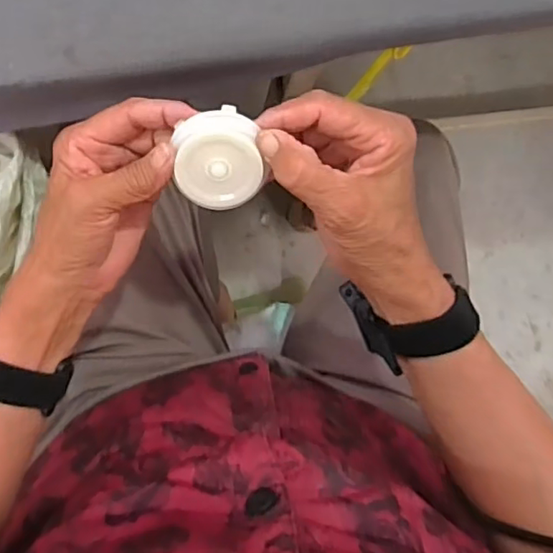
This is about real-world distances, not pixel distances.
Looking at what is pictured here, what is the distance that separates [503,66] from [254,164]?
1.041 metres

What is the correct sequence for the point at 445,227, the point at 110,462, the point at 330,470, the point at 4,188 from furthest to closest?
1. the point at 445,227
2. the point at 4,188
3. the point at 110,462
4. the point at 330,470

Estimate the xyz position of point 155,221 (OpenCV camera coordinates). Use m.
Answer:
(-0.111, -0.053, 0.510)

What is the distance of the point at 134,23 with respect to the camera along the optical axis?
377mm

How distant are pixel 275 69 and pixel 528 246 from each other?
894mm

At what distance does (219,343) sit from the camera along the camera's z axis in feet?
1.825

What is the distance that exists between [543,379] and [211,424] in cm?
91.5

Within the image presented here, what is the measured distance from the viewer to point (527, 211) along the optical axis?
1158mm

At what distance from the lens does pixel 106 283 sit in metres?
0.348

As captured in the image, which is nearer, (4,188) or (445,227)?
(4,188)

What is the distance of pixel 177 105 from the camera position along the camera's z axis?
0.303 meters

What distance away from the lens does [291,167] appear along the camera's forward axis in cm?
29.4

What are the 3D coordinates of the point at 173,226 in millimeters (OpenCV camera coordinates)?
(-96, -49, 521)

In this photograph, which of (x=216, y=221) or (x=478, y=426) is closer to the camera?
(x=478, y=426)

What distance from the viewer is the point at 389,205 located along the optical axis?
1.040 feet

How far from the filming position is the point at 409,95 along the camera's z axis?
3.597ft

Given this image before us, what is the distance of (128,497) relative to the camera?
0.328m

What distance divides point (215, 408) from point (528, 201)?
3.043ft

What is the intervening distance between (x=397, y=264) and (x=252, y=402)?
6.77 inches

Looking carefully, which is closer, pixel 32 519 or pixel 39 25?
pixel 39 25

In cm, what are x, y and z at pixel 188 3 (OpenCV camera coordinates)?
(-6.4, -19.9, 38.1)

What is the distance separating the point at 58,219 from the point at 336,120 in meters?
0.161

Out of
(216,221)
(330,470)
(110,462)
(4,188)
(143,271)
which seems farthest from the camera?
(216,221)
